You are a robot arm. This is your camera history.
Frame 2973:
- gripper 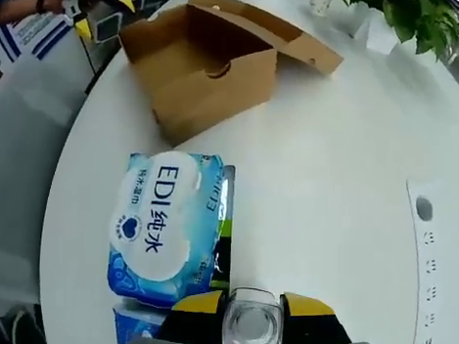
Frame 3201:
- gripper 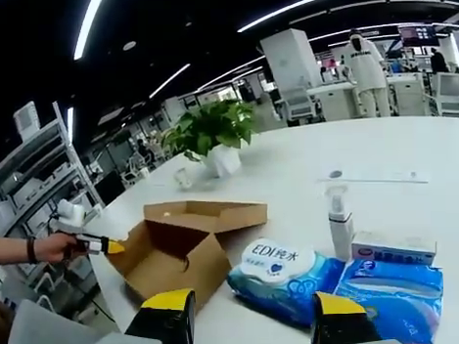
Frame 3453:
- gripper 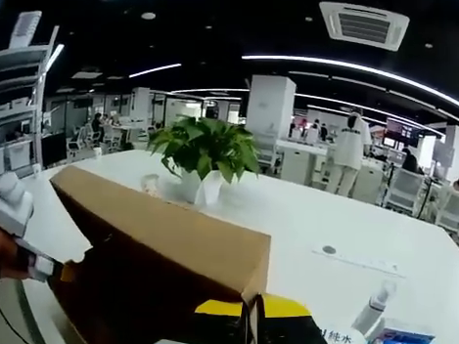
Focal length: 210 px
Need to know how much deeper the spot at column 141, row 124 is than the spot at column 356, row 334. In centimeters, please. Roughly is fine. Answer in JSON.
{"answer_cm": 507}
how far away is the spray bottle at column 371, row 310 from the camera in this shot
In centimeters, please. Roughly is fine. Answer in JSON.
{"answer_cm": 20}
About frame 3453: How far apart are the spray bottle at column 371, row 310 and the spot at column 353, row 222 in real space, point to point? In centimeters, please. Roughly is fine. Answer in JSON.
{"answer_cm": 54}
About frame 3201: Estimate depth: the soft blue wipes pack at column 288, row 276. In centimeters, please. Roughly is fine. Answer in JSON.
{"answer_cm": 21}
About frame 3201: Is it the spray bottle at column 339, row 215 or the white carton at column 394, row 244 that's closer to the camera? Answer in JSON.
{"answer": "white carton"}
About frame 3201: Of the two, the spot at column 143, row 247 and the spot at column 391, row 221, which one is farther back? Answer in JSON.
{"answer": "spot at column 143, row 247"}
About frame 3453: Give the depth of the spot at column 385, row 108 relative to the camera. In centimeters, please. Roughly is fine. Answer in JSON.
{"answer_cm": 461}
